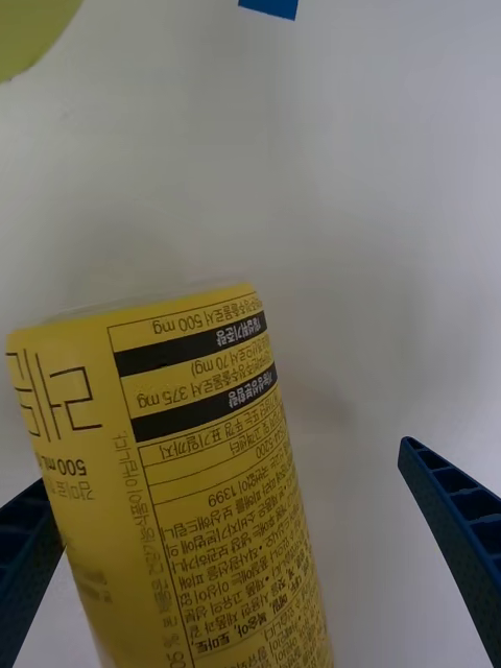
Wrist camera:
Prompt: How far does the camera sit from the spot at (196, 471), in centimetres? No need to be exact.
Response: around 8 cm

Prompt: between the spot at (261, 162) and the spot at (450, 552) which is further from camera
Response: the spot at (261, 162)

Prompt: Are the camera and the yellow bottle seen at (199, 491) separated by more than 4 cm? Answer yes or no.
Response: yes

